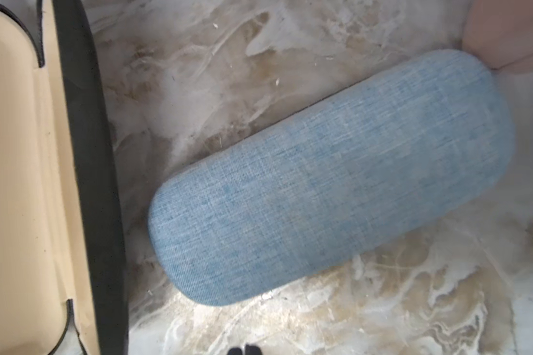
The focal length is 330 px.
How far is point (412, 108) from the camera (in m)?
0.127
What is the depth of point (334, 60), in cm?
16.2
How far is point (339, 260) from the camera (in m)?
0.136
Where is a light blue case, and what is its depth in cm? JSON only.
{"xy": [365, 166], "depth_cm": 12.7}
